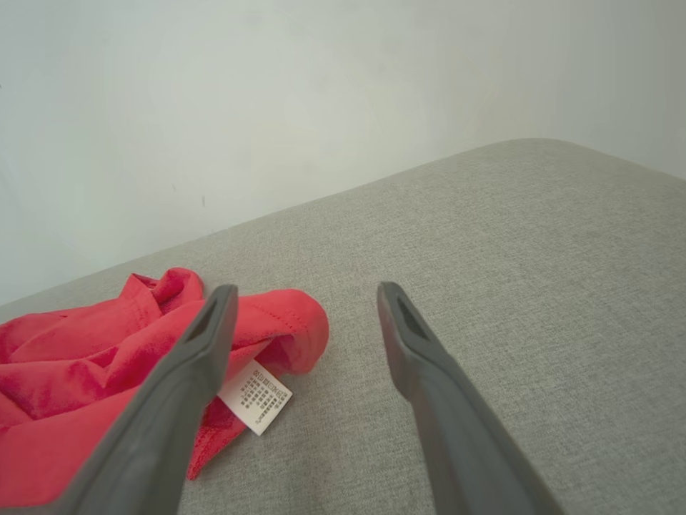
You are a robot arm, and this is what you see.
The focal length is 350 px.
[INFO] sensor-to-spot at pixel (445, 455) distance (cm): 6.1
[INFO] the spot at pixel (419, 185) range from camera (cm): 37.4
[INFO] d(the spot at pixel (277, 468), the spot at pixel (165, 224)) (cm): 51.3
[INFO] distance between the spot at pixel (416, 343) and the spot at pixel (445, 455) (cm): 2.7
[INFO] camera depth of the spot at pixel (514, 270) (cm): 22.4
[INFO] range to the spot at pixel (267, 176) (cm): 55.5
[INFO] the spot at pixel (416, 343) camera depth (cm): 8.3
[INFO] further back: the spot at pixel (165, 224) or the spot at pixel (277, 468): spot at pixel (165, 224)
